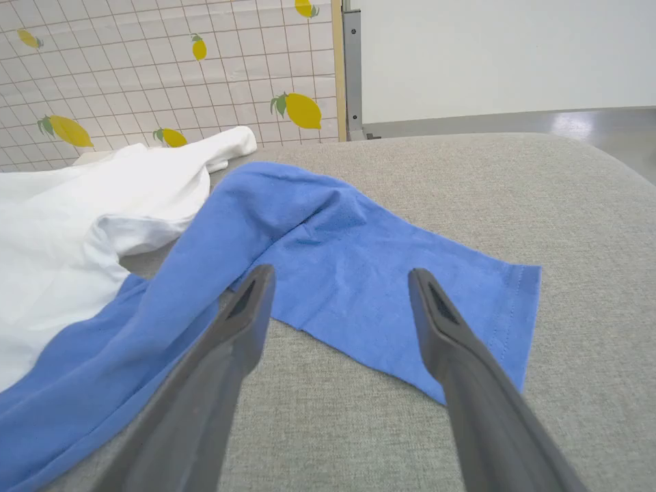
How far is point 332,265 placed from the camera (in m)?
0.22

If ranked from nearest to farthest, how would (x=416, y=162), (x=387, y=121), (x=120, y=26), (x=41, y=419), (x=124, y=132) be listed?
(x=41, y=419) → (x=416, y=162) → (x=120, y=26) → (x=124, y=132) → (x=387, y=121)

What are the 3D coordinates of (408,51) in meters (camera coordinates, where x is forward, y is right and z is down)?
(0.878, 0.214, -0.511)

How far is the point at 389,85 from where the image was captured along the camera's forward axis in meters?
0.94

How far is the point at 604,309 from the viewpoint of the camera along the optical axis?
19.4 cm

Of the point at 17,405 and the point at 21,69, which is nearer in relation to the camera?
the point at 17,405

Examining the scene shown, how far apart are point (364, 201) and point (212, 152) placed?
0.16 meters

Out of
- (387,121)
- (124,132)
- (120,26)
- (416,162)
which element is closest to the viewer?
(416,162)

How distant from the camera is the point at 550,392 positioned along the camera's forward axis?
15.9 cm

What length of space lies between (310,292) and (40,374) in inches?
5.82

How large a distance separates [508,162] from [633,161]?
923mm

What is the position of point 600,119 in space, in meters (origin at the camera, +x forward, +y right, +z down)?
(1.091, 0.910, -0.423)

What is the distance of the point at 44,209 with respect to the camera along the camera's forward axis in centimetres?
25.9

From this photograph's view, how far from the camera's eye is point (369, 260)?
21.8 cm

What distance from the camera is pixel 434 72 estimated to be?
3.004 ft

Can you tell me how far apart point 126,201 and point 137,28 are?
0.64m

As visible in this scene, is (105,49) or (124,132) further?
(124,132)

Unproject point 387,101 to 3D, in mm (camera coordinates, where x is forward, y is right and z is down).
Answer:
(969, 172, -417)

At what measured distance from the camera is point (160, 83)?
75.8 centimetres

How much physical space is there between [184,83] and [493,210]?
29.79 inches

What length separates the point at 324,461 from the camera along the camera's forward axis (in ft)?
0.47

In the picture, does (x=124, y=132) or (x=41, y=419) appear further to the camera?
(x=124, y=132)

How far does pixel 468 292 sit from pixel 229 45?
0.74 meters
